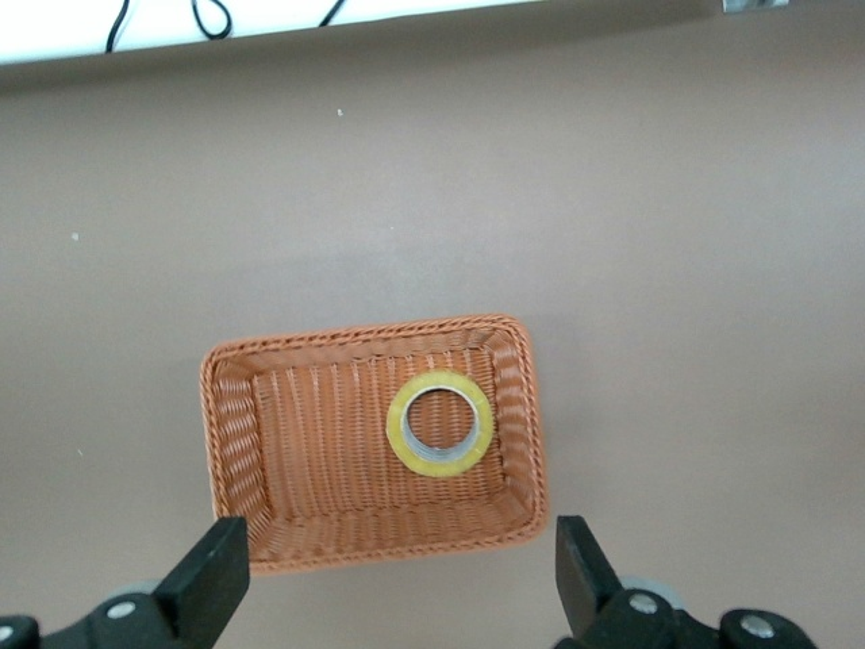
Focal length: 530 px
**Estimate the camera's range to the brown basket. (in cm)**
59.6

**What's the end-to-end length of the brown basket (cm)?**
34.0

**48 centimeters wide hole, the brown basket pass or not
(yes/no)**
yes

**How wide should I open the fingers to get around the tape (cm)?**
11.3

